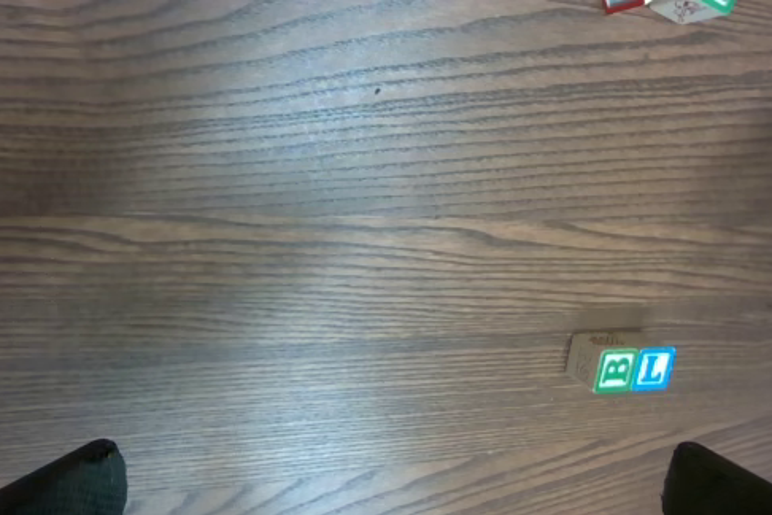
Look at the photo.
Which side of the image centre is crowded by the blue-L block at pixel (655,371), right or left? right
In the camera view, is neither 'the gripper is right of the green-faced block at pixel (618,358)' nor 'the green-faced block at pixel (618,358) is left of the gripper' false? no
